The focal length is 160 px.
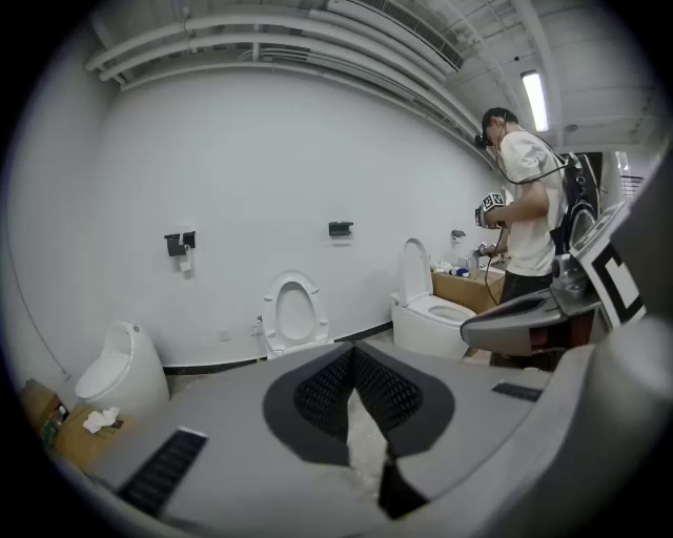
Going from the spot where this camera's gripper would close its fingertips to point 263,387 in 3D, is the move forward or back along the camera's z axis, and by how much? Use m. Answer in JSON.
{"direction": "back", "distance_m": 0.056}

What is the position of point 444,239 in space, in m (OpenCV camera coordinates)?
(1.224, -0.322, 1.804)

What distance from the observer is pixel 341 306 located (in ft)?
4.335

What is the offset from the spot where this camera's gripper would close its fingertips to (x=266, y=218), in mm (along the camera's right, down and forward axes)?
(-548, -368, 870)

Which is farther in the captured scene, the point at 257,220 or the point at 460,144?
the point at 460,144

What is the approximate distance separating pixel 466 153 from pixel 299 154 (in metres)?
2.702

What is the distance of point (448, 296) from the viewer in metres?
1.219

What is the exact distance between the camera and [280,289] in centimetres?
78.9

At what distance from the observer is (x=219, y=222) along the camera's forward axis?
0.849m

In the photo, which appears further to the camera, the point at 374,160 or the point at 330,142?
the point at 374,160

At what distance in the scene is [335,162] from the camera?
3.665 feet

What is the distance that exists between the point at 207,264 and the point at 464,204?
9.858 ft

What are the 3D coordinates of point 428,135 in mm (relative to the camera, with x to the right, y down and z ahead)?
(1010, -1611, 1509)

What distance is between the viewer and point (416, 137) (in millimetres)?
1430

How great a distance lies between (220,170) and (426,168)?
6.399ft

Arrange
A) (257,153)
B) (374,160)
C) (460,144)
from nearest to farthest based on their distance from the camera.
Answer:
(257,153) < (374,160) < (460,144)

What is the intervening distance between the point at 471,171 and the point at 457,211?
98.5cm

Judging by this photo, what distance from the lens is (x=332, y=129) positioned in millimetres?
1056

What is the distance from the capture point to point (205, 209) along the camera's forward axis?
31.28 inches

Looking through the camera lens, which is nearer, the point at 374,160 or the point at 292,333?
the point at 292,333

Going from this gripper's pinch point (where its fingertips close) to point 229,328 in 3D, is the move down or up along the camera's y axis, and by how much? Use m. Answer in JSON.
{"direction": "down", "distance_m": 0.414}

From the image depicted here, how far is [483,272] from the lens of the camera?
1232mm

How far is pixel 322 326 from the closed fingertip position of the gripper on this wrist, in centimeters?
82.1

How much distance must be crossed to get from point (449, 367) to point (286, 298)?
0.876 m

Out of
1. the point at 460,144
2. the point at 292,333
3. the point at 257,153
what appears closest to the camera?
the point at 292,333

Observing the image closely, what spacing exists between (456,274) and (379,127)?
60.99 inches

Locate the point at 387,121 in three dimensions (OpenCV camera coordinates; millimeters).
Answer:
(408, -1448, 1249)
